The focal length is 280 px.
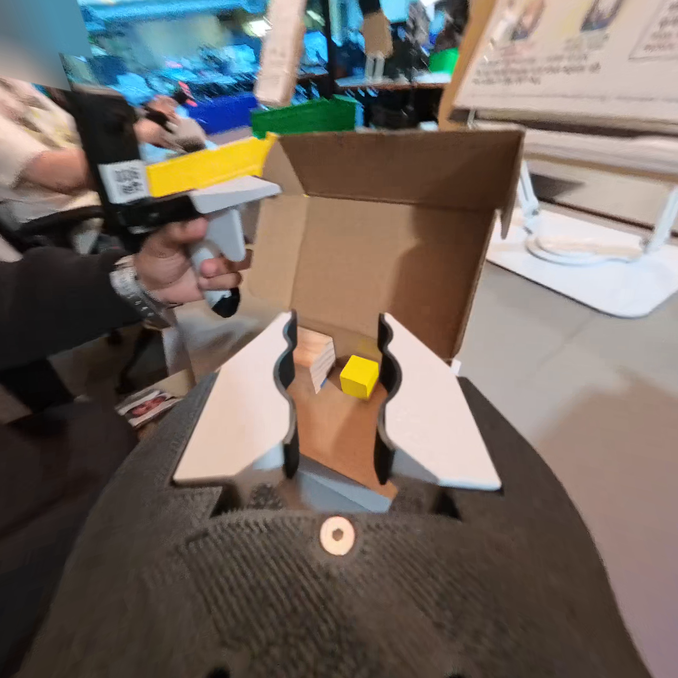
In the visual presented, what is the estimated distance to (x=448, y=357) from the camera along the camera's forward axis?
193 millimetres

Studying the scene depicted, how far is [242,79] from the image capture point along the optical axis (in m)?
3.811

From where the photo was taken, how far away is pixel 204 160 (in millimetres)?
560

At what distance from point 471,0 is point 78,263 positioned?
91.03 inches

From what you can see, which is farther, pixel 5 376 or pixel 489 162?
pixel 5 376

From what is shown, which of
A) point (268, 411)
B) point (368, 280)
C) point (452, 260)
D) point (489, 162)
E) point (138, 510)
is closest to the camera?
point (138, 510)

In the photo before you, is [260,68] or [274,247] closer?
[274,247]

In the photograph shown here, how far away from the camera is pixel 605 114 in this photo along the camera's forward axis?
0.731 ft

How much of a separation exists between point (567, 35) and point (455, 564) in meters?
0.386

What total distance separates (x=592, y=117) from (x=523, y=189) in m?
0.145

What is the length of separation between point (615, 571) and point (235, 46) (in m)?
5.892

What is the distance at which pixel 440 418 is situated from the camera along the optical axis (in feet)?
0.252

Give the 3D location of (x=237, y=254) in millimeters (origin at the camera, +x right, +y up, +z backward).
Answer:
(-85, 71, -240)

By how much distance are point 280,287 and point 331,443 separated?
13.4 centimetres

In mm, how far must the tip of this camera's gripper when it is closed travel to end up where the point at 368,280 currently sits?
74

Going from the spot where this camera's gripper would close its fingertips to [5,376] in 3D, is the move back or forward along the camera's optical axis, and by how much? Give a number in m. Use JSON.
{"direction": "forward", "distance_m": 0.204}

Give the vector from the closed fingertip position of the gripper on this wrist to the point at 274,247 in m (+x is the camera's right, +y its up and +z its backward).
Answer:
(-0.052, 0.059, -0.076)

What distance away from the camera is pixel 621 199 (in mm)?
446

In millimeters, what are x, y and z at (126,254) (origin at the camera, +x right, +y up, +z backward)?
(-222, 88, -297)

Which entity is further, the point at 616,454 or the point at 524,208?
the point at 524,208

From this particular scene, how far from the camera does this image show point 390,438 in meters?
0.072

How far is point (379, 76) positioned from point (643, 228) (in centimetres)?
280.3

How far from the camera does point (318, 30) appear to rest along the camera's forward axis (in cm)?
349.7

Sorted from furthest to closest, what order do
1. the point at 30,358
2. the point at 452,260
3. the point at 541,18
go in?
the point at 30,358, the point at 541,18, the point at 452,260

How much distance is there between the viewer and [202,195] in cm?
20.8

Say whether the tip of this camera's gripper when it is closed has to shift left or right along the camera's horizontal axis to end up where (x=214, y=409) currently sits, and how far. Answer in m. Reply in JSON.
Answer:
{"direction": "left", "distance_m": 0.035}

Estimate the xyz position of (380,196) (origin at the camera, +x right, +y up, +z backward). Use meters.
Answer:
(0.030, 0.103, -0.204)
